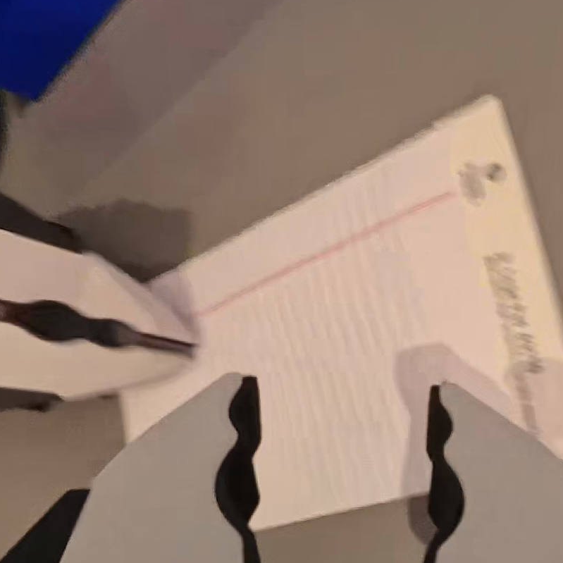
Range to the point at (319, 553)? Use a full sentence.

Seen from the camera, the point at (319, 553) lies at a depth of 0.20 m.

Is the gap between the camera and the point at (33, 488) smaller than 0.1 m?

no

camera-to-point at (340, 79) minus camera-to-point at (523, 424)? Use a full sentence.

Seen from the camera, the point at (340, 79) lies further off than the point at (523, 424) by about 0.09 m.

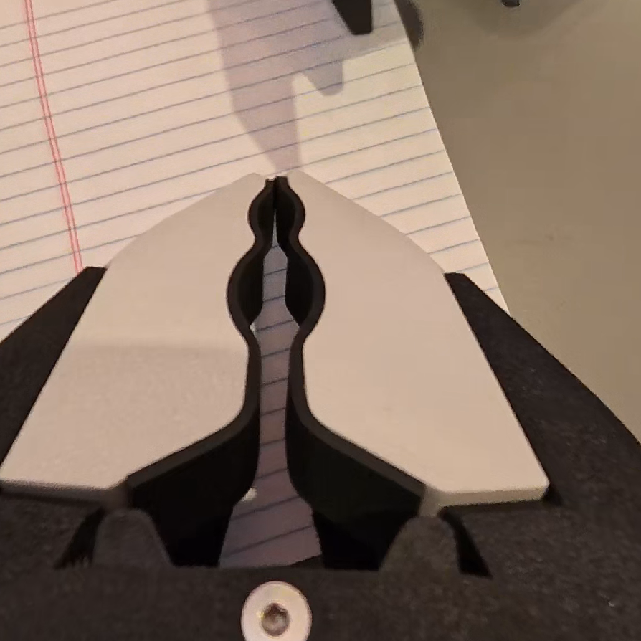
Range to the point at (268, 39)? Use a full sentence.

Seen from the camera, the point at (268, 39) lies at a depth of 0.16 m.

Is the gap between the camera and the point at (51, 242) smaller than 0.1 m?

no

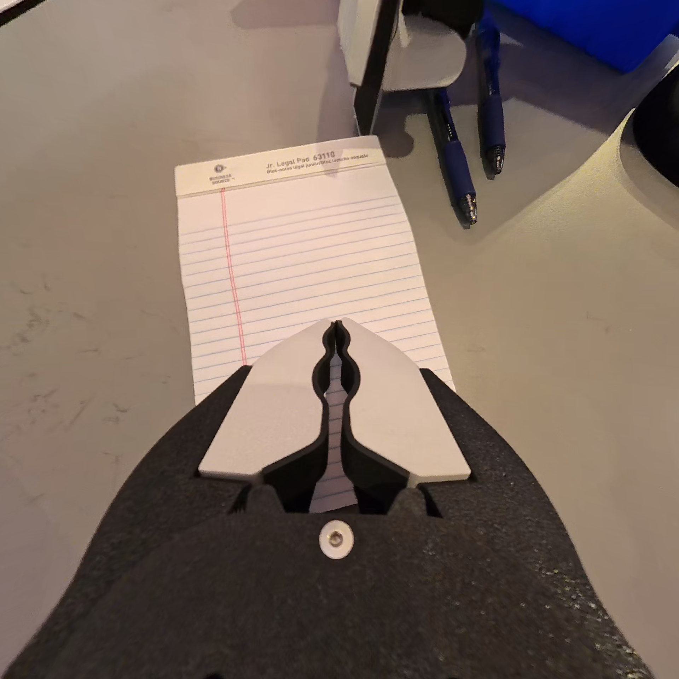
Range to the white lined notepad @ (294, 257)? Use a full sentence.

Seen from the camera, the white lined notepad @ (294, 257) lies at a depth of 0.16 m.

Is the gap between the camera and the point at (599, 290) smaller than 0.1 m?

no

